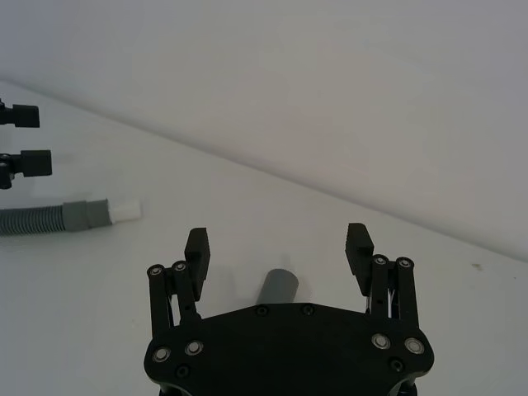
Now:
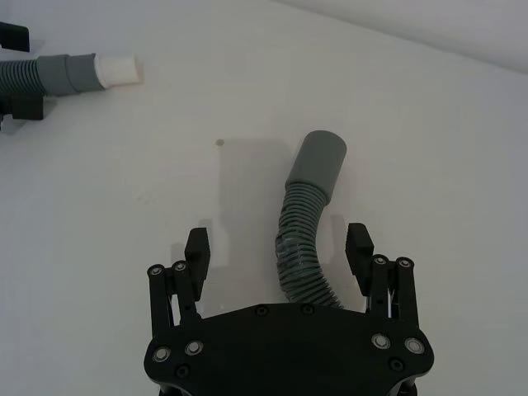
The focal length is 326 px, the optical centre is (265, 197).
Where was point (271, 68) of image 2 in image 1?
[243, 213]
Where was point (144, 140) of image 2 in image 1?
[142, 268]
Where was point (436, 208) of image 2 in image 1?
hidden
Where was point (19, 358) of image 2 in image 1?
out of view
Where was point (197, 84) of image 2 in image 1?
[186, 223]
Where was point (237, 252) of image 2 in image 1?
hidden
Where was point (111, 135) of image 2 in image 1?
[115, 263]
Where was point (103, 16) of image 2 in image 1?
[113, 168]
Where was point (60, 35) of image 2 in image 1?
[77, 181]
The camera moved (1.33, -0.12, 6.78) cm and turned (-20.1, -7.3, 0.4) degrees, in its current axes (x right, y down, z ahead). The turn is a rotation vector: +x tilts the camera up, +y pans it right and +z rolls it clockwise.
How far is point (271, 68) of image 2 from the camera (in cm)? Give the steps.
Same point in image 1: (243, 213)
Lens distortion: small
Corrected for the turn = (243, 213) rotated by (20.1, 7.3, -0.4) degrees = (285, 95)
Parallax in y = 95 - 68 = 27 px
Pixels from centre = 95 - 197 = -102 px
Depth = (focal length · move down - pixels from centre · move ahead) / parallax = (326 · (-0.12) - (-102) · 6.78) / 27 = (-39.12 - (-691.56)) / 27 = 652.44 / 27 = 24.2 cm
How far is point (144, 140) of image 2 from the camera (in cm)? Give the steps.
Same point in image 1: (142, 268)
Lens distortion: small
Corrected for the turn = (142, 268) rotated by (20.1, 7.3, -0.4) degrees = (189, 152)
Parallax in x = 189 - 144 = 45 px
Pixels from centre = 189 - 265 = -76 px
Depth = (focal length · move right - pixels from centre · move ahead) / parallax = (326 · 1.33 - (-76) · 6.78) / 45 = (433.58 - (-515.28)) / 45 = 948.86 / 45 = 21.1 cm
